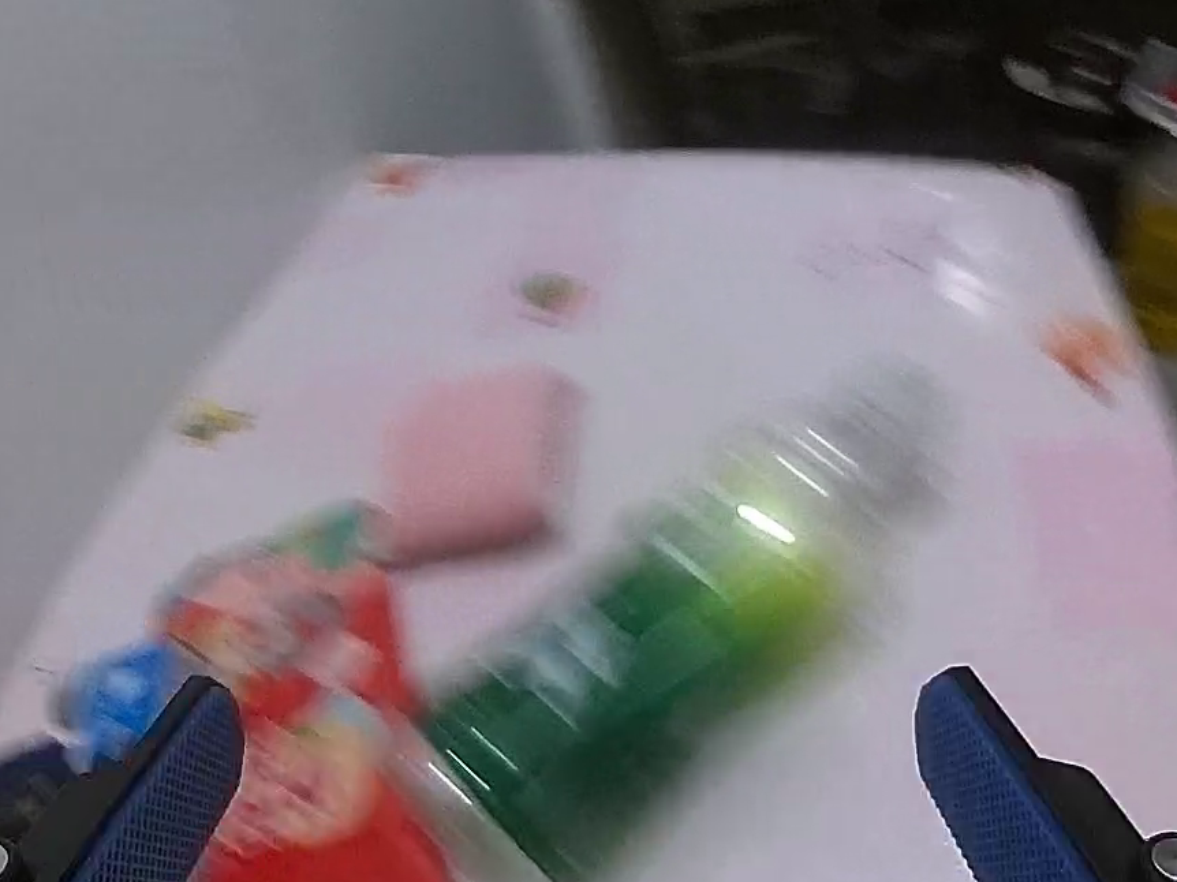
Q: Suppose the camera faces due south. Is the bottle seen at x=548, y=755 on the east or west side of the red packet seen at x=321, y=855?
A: west
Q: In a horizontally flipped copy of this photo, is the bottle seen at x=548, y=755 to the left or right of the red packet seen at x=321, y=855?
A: left
